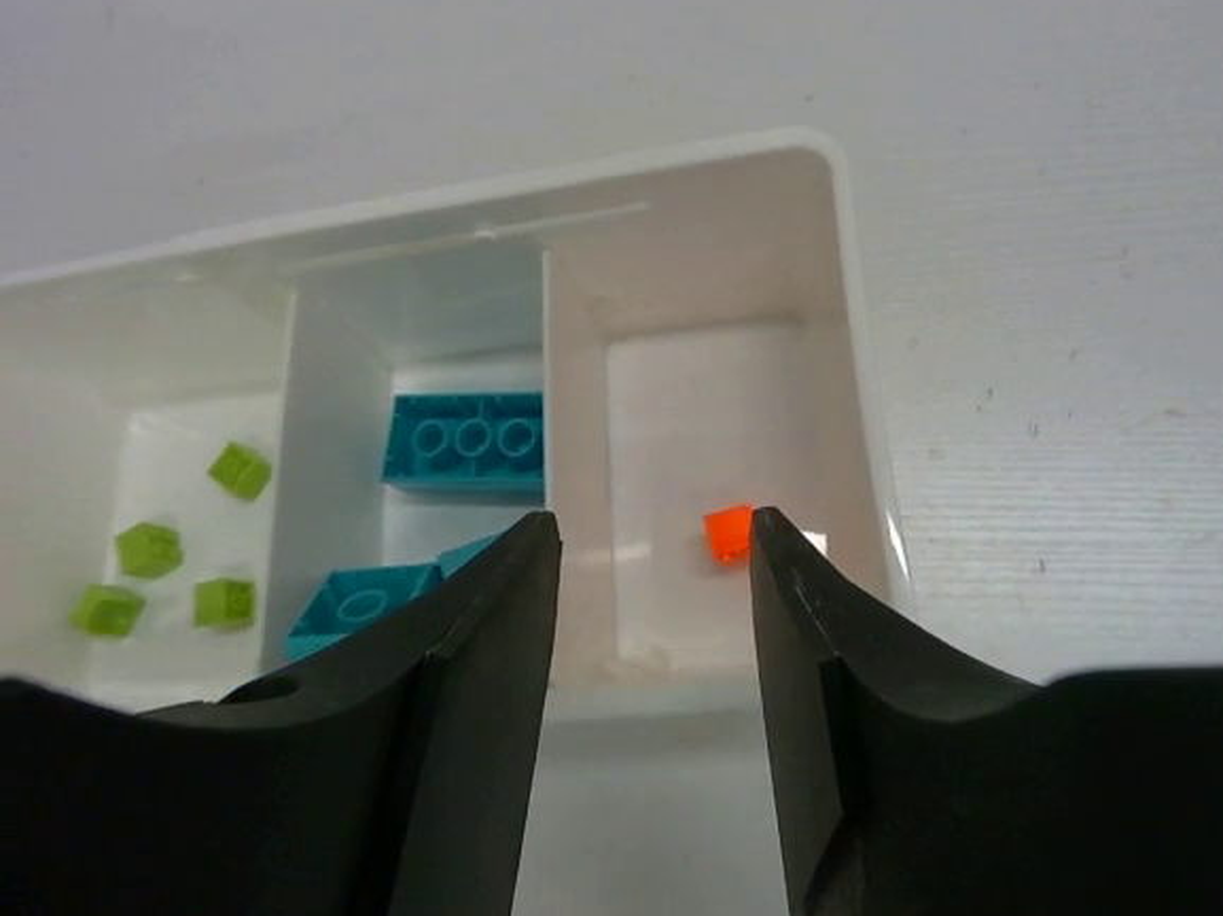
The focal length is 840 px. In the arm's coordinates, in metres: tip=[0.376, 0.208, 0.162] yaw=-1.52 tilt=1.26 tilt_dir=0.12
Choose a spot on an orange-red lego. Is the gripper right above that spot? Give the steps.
Orange-red lego: at (728, 529)
Where the gripper would land: (757, 628)
Gap right in the image ~ -0.006 m
Gap up in the image ~ 0.027 m
Image right, in the arm's axes = (cos(yaw), sin(yaw)) = (cos(-1.52), sin(-1.52)) = (0.051, -0.999)
Image up, in the arm's axes = (-sin(yaw), cos(yaw)) = (0.999, 0.051)
Move = gap right * image right + gap up * image up = -0.006 * (0.051, -0.999) + 0.027 * (0.999, 0.051) = (0.027, 0.007) m
New position = tip + move = (0.376, 0.208) + (0.027, 0.007) = (0.403, 0.215) m
Length of the move = sqrt(0.027**2 + 0.007**2) = 0.028 m
Lined up (within 0.02 m)? 0.028 >= 0.02, so no
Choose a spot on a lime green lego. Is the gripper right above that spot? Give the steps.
Lime green lego: at (149, 545)
Where the gripper would land: (757, 628)
Gap right in the image ~ -0.225 m
Gap up in the image ~ 0.034 m
Image right, in the arm's axes = (cos(yaw), sin(yaw)) = (cos(-1.52), sin(-1.52)) = (0.051, -0.999)
Image up, in the arm's axes = (-sin(yaw), cos(yaw)) = (0.999, 0.051)
Move = gap right * image right + gap up * image up = -0.225 * (0.051, -0.999) + 0.034 * (0.999, 0.051) = (0.022, 0.227) m
New position = tip + move = (0.376, 0.208) + (0.022, 0.227) = (0.398, 0.435) m
Length of the move = sqrt(0.022**2 + 0.227**2) = 0.228 m
Lined up (within 0.02 m)? 0.228 >= 0.02, so no
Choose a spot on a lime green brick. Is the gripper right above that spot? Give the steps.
Lime green brick: at (107, 613)
Where the gripper would land: (757, 628)
Gap right in the image ~ -0.240 m
Gap up in the image ~ 0.011 m
Image right, in the arm's axes = (cos(yaw), sin(yaw)) = (cos(-1.52), sin(-1.52)) = (0.051, -0.999)
Image up, in the arm's axes = (-sin(yaw), cos(yaw)) = (0.999, 0.051)
Move = gap right * image right + gap up * image up = -0.240 * (0.051, -0.999) + 0.011 * (0.999, 0.051) = (-0.001, 0.240) m
New position = tip + move = (0.376, 0.208) + (-0.001, 0.240) = (0.375, 0.448) m
Length of the move = sqrt((-0.001)**2 + 0.240**2) = 0.240 m
Lined up (within 0.02 m)? 0.240 >= 0.02, so no
